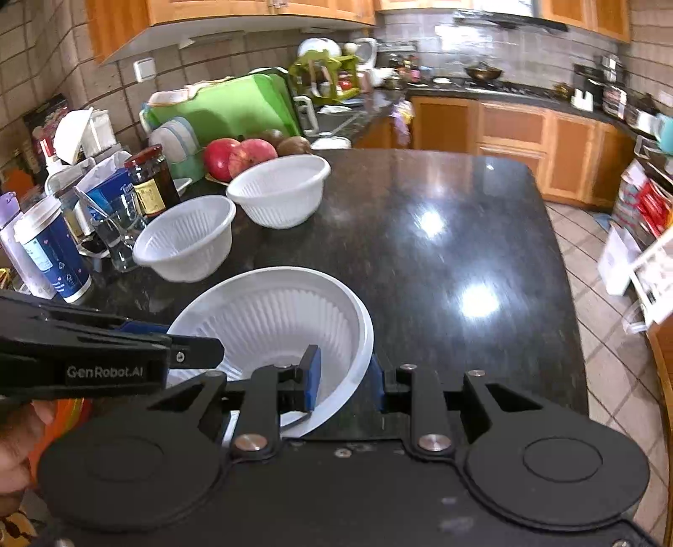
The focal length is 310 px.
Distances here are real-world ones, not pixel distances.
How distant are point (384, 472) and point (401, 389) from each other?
44 millimetres

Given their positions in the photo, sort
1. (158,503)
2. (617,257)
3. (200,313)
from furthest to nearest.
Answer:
1. (617,257)
2. (200,313)
3. (158,503)

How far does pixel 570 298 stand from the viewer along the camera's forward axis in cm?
23.8

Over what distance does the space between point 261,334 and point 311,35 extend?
2235 mm

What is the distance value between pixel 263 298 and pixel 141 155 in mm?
335

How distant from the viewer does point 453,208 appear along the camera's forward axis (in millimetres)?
366

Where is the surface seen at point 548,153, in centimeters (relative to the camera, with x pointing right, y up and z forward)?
(149.4, 94.5, 185.7)

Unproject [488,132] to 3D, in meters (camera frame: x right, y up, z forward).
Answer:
(1.028, 1.084, 1.961)

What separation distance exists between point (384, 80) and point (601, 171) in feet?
5.994

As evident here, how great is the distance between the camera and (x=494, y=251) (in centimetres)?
30.0

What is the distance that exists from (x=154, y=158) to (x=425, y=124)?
2.170 meters

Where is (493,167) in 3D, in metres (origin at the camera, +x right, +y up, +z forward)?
(0.234, 0.181, 0.446)

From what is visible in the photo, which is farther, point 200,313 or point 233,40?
point 233,40

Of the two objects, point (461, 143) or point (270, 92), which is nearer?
point (270, 92)

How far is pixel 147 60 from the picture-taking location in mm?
734

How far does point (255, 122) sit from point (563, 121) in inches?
86.26

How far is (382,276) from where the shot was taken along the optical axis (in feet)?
0.955

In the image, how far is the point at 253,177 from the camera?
0.388 meters

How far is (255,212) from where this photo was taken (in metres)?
0.336

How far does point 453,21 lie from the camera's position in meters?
1.856

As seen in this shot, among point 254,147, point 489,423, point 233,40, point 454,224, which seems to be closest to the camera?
point 489,423

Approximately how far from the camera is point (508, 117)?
5.978 feet

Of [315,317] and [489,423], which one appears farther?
[315,317]
